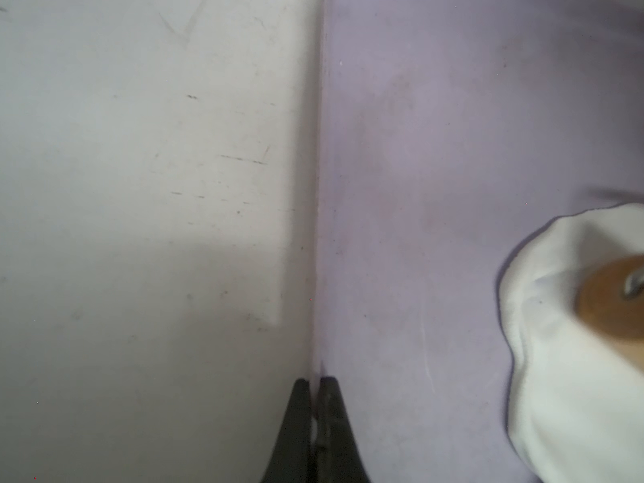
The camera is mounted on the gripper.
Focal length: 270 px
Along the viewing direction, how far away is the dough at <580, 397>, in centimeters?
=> 11.9 centimeters
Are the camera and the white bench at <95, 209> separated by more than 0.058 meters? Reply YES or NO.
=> YES
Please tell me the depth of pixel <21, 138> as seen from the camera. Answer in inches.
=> 3.2 inches
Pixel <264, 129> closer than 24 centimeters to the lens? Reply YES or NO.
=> YES
